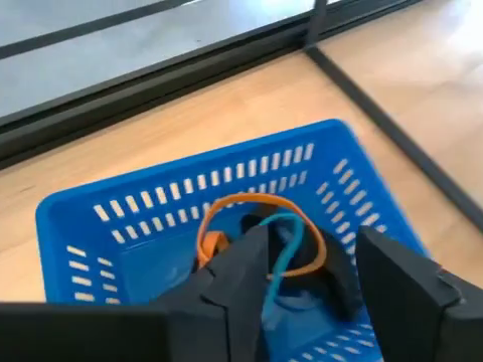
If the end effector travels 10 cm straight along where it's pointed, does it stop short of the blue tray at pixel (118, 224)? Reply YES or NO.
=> NO
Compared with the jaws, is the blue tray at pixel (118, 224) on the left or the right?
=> left
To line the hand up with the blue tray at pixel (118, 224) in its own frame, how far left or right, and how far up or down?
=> 9.3 cm left, then 2.0 cm down
